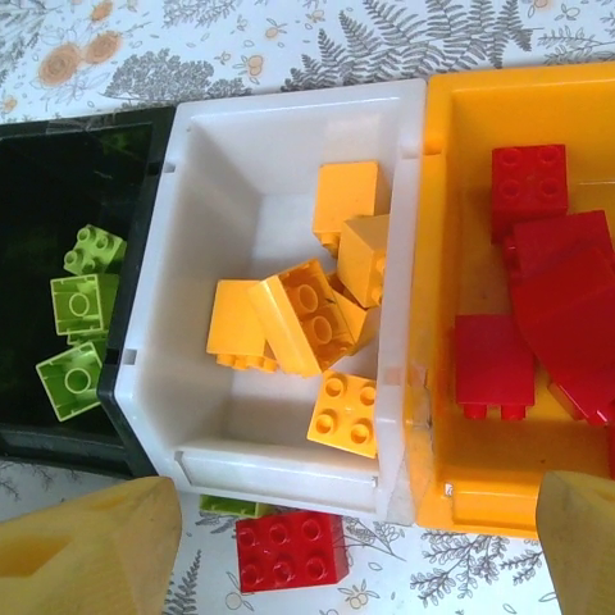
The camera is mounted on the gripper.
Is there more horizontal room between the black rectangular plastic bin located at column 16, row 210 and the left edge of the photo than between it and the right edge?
no
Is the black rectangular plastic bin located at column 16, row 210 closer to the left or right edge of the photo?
left
